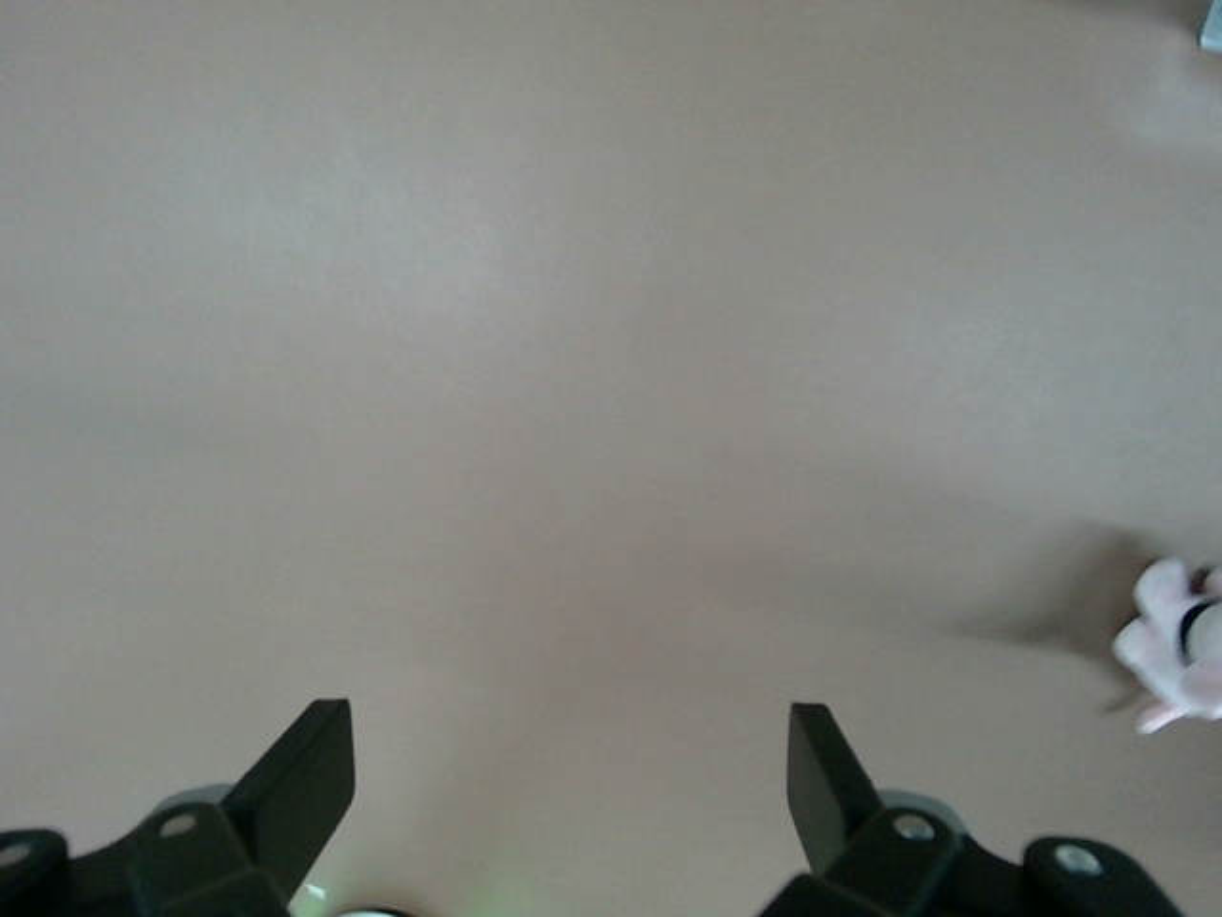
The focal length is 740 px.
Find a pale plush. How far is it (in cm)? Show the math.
Position in the image: (1175, 650)
Edge pixels: (1166, 558), (1166, 725)
Size in pixels = 725 - 558 = 167 px
Actual size: about 14.1 cm
Depth = focal length * actual size / size in pixels = 740 * 14.1 / 167 = 62.5 cm
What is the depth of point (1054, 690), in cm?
65.1
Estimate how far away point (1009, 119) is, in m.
0.572
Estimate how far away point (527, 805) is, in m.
0.681
